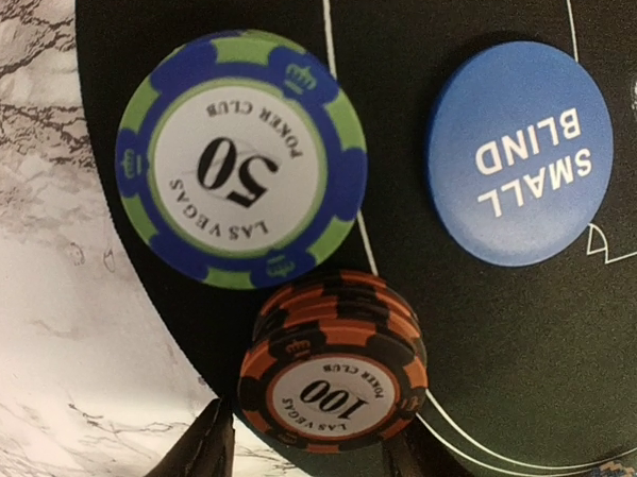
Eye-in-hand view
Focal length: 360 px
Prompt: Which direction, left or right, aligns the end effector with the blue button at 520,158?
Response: Hmm, right.

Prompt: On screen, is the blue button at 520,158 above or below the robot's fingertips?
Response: The blue button at 520,158 appears above the robot's fingertips in the 2D image.

